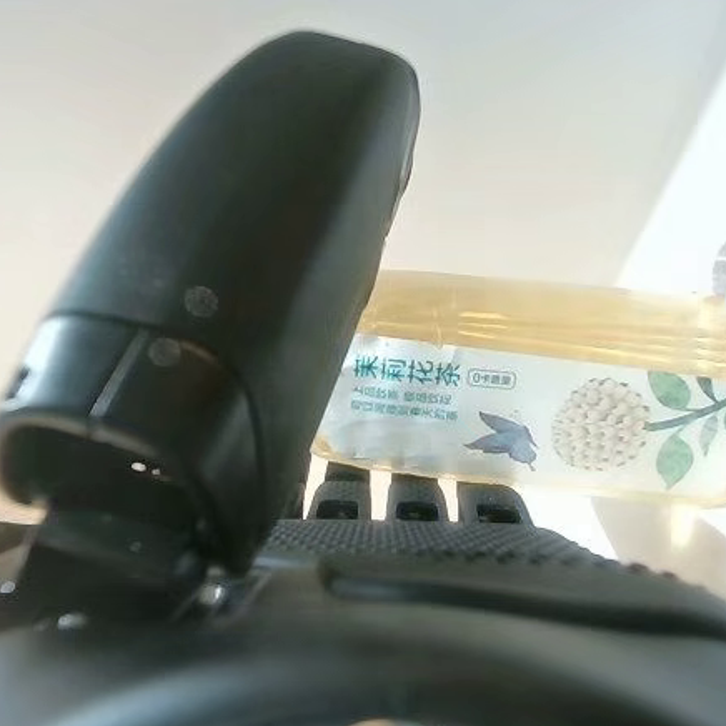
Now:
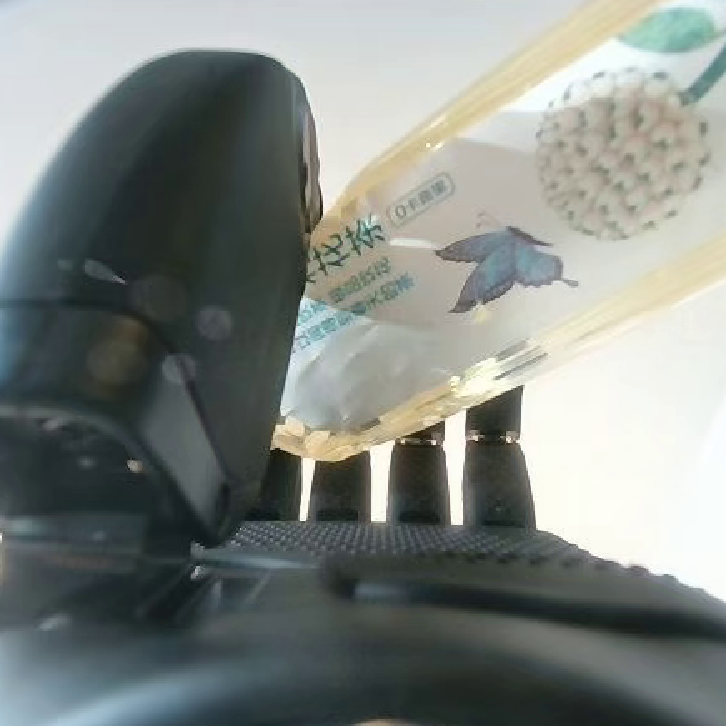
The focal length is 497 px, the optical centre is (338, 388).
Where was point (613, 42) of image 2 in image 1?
moved
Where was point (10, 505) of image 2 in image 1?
on the gripper
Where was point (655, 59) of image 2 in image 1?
moved
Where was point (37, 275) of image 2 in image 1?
moved
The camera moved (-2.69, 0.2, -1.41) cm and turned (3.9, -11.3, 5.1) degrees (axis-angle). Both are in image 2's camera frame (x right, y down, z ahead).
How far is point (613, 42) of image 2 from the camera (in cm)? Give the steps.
Match in image 1: it moved, so can't triangulate
Depth by eye ~ 7.7 cm
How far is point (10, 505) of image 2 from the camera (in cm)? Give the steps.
Match in image 1: it moves with the camera, so can't triangulate
Depth by eye ~ 5.7 cm
